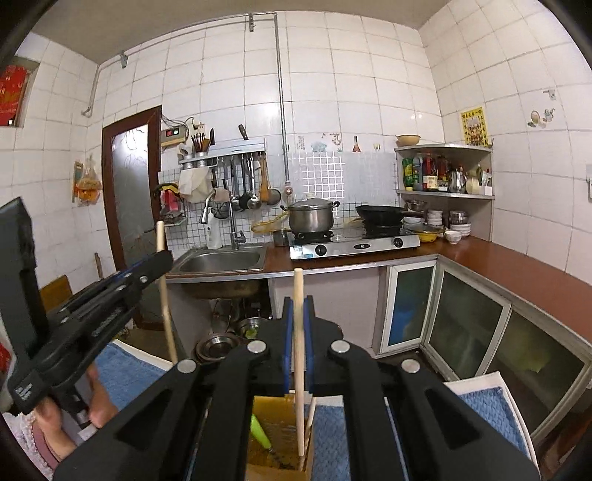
Of the open utensil box near (x=270, y=411) and pixel (x=322, y=259), which lies nearer to the camera? Answer: the open utensil box near (x=270, y=411)
Of pixel (x=225, y=310) and the green utensil near (x=261, y=431), which lies nearer to the camera? Answer: the green utensil near (x=261, y=431)
Of pixel (x=139, y=360) and pixel (x=327, y=182), which lies nearer to the camera? Answer: pixel (x=139, y=360)
Of pixel (x=321, y=373) and pixel (x=256, y=109), which lies nearer to the camera? Answer: pixel (x=321, y=373)
From the viewpoint of this shot, is pixel (x=444, y=145) under 200 cm away? Answer: yes
Between the green utensil near (x=261, y=431) and the open utensil box near (x=270, y=411), what's the distance? No need to be exact. Answer: 4 cm
